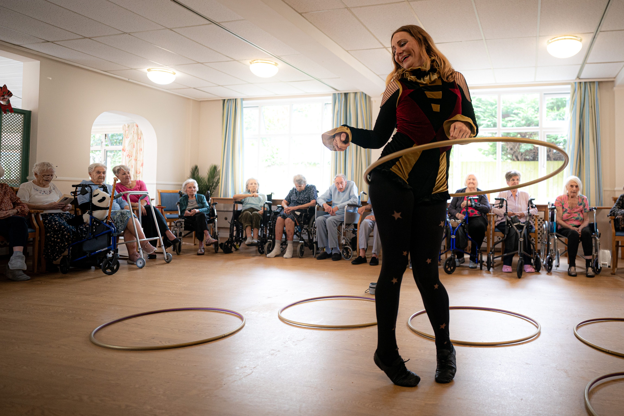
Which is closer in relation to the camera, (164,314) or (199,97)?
(164,314)

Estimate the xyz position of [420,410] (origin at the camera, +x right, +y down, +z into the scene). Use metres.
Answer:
(0.37, 0.70, 1.49)

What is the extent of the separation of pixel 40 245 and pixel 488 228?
16.9 feet

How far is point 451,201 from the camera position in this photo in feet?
17.8

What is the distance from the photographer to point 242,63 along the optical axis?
6.32 meters

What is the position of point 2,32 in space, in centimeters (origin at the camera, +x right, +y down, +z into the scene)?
(-374, -212, 523)

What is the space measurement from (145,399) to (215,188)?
7.24 meters

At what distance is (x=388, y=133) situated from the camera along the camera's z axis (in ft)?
5.80

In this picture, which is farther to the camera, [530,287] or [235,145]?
[235,145]

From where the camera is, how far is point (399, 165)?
164 cm

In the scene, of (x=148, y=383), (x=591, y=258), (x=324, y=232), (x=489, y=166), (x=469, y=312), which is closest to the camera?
(x=148, y=383)

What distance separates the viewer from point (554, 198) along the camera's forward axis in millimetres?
7047

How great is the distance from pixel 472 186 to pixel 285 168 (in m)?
4.04

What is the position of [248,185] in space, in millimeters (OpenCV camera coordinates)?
(-974, -338, 6602)

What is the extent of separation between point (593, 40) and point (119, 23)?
215 inches

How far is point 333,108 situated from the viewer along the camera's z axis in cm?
773

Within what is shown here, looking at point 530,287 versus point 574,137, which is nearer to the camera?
point 530,287

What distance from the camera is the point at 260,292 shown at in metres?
3.53

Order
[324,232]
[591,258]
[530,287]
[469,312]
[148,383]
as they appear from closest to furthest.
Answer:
[148,383] → [469,312] → [530,287] → [591,258] → [324,232]

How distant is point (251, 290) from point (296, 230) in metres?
2.61

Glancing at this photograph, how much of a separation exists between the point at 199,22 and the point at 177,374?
415 cm

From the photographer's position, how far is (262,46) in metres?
5.51

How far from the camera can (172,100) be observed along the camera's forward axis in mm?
8297
